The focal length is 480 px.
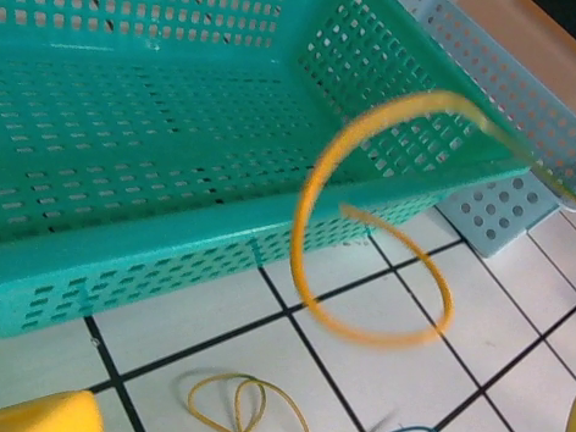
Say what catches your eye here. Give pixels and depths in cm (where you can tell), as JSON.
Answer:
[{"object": "yellow cable", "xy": [302, 233]}, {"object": "teal basket", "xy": [122, 265], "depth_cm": 13.5}, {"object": "worktop", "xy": [182, 336], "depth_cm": 24.2}]

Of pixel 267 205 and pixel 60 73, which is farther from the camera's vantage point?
pixel 60 73

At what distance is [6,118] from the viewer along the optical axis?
28.1 centimetres

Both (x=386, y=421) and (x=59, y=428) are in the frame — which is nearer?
(x=59, y=428)

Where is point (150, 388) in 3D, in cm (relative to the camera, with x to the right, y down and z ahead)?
(-6.2, 7.8, 21.9)

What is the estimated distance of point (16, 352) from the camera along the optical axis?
0.207m

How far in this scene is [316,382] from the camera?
255mm

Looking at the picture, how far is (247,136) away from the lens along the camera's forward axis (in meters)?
0.362

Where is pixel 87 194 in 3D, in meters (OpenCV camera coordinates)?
(-0.108, -0.011, 0.271)

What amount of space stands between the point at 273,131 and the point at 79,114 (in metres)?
0.138

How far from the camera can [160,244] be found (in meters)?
0.141

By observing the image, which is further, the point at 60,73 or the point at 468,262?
the point at 468,262

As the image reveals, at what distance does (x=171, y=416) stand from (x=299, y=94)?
11.72 inches

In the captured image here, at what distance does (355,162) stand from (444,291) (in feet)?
0.412

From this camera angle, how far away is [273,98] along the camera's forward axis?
41.0 cm

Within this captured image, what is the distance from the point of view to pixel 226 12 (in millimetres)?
389

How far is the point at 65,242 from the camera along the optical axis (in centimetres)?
12.9

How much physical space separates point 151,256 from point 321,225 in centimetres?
12.1
